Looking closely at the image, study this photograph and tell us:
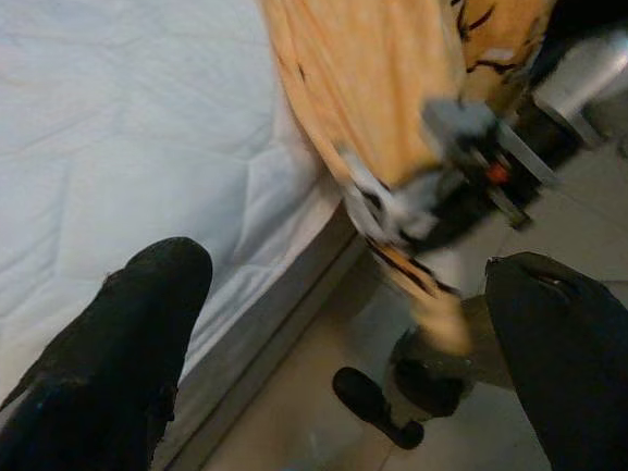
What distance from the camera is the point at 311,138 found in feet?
1.12

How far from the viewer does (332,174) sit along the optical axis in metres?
0.35

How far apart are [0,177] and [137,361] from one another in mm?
272

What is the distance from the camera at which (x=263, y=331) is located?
0.46 metres

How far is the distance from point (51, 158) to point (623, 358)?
314 mm

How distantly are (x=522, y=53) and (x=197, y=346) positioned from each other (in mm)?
480

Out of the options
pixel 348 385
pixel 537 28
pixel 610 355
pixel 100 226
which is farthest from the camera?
pixel 348 385

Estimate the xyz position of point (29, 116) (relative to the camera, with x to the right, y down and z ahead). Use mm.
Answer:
(-192, -80, 297)

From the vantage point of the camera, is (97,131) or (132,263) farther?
(97,131)

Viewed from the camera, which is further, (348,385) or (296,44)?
(348,385)

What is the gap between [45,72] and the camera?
31.7 cm

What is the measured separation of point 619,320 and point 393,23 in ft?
1.22

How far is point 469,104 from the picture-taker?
0.962 feet

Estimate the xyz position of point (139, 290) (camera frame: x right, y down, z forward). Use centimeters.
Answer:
(-2.9, 0.9, 7.5)

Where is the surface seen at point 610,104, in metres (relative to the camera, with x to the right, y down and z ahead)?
(0.189, -0.084, 0.286)

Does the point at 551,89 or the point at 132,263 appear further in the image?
the point at 551,89

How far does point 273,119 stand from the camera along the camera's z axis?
0.33m

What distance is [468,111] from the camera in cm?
28.8

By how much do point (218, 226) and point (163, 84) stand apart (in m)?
0.12

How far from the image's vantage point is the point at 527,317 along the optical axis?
85 mm

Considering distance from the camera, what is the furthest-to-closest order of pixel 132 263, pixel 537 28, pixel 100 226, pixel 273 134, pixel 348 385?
pixel 348 385 > pixel 537 28 > pixel 273 134 > pixel 100 226 > pixel 132 263

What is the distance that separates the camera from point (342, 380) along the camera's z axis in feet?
2.71

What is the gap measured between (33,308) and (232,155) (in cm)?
15.7
